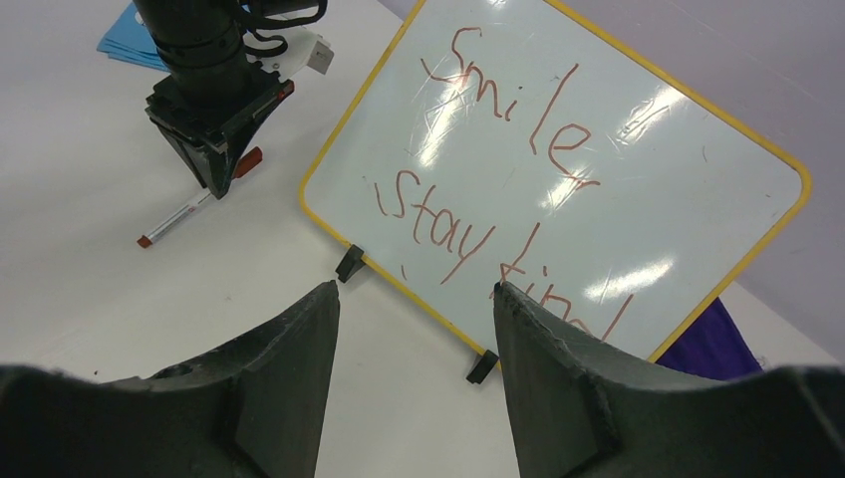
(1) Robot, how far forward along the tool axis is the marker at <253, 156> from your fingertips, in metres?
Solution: The marker at <253, 156>: 0.251 metres.
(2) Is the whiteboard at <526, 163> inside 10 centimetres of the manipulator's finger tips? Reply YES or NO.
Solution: NO
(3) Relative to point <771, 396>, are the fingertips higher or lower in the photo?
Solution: The fingertips are higher in the photo.
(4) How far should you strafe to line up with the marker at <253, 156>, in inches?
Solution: From here, 6.4 inches to the left.
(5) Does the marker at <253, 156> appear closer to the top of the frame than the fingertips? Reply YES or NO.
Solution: YES.
